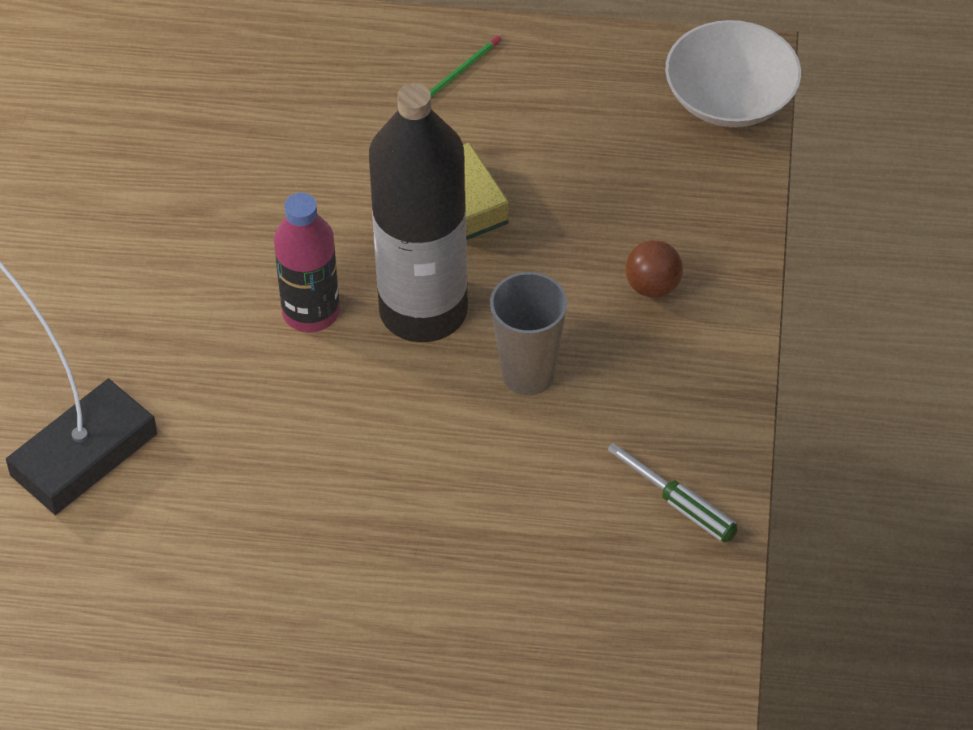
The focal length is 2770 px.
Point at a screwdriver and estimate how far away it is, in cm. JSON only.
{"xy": [683, 500], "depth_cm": 257.0}
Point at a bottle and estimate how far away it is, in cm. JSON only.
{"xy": [306, 266], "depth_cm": 263.1}
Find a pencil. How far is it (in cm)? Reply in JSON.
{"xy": [465, 65], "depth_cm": 291.3}
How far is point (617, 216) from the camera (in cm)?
279.8
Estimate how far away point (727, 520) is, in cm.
255.5
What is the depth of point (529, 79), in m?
2.909
